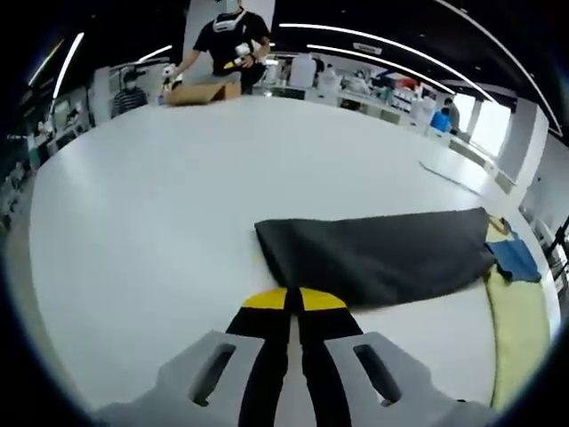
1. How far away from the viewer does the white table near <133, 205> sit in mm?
180 mm.
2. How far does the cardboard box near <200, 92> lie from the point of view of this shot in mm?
706 mm.
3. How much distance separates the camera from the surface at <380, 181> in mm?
289 mm.
